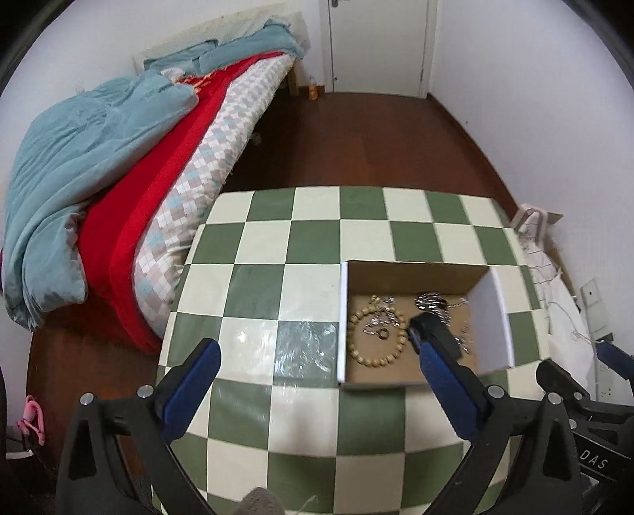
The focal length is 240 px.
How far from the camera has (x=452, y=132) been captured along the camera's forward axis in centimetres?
136.5

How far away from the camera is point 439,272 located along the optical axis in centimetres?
24.8

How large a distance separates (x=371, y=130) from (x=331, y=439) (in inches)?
61.90

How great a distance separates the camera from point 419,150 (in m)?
1.215

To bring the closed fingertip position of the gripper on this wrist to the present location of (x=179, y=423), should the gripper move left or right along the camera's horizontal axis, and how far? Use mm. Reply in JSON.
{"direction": "left", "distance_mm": 51}

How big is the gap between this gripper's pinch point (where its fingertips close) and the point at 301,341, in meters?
0.154

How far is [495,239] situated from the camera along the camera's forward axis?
1.093 feet

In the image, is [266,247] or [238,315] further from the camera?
[266,247]

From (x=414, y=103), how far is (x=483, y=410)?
89.63 inches

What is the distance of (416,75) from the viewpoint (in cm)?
150.3

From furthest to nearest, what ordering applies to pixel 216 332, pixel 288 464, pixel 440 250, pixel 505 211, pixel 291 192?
pixel 505 211 → pixel 291 192 → pixel 440 250 → pixel 216 332 → pixel 288 464

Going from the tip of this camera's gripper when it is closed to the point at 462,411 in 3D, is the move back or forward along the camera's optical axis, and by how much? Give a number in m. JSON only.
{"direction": "back", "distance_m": 0.064}

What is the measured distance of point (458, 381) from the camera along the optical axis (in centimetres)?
7.5

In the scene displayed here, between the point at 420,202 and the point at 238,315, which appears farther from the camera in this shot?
the point at 420,202

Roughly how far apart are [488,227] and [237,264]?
0.417 m

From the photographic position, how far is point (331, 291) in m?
0.305

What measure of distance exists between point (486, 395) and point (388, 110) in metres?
1.972

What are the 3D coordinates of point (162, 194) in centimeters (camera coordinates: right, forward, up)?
(-30.7, 38.5, 14.4)

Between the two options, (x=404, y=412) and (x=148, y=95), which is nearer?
(x=404, y=412)

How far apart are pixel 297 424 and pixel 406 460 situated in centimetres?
13.0

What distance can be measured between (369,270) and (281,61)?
56.21 inches

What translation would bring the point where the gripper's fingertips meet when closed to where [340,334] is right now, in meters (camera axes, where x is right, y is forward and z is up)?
(0.018, 0.075, -0.023)

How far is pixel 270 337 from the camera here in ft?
0.912

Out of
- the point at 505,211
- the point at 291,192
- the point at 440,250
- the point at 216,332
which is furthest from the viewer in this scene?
the point at 505,211

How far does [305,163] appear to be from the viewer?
116.5 cm

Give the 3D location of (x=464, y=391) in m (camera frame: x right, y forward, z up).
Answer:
(0.053, 0.068, -0.045)

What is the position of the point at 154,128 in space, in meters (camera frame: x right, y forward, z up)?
(-0.443, 0.457, 0.377)
